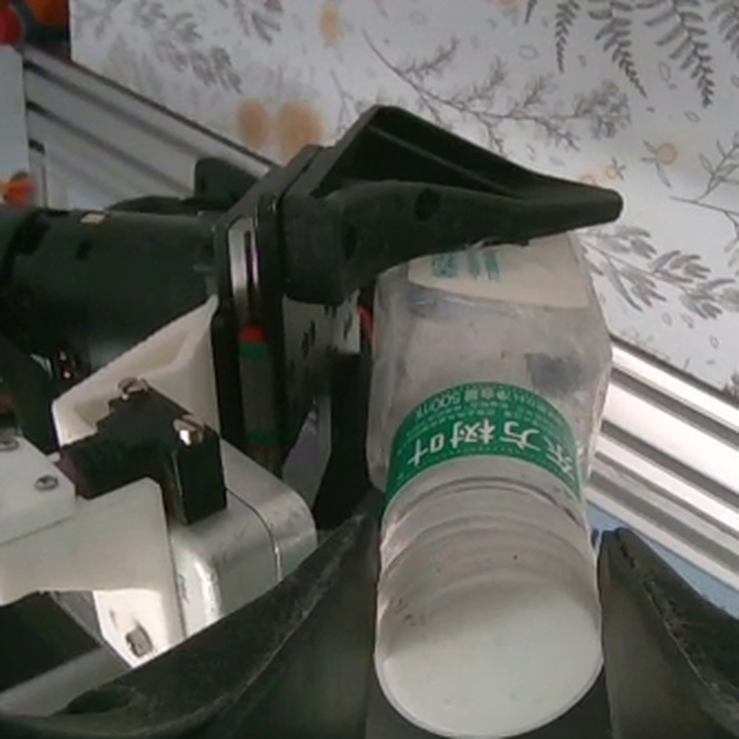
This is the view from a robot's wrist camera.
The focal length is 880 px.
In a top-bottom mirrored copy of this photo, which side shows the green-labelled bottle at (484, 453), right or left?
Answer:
right
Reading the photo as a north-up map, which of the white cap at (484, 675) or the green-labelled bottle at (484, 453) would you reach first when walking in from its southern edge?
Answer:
the white cap
